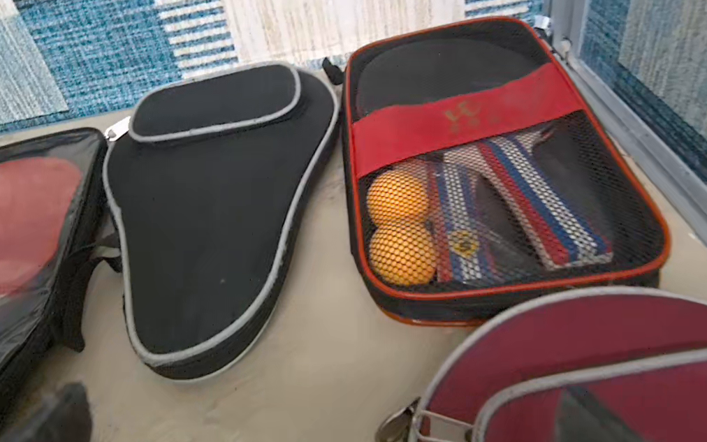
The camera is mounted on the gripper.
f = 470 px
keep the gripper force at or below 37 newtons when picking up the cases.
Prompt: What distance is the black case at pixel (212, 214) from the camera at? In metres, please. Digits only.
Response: 0.318

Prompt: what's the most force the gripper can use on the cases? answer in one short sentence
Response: the gripper can use at most 37 newtons.

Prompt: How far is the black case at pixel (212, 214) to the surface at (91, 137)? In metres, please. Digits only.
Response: 0.170

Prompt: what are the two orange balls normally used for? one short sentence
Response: they're normally used for playing table tennis.

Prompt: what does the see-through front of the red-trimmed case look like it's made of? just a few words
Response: black mesh netting

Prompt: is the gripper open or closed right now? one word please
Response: open

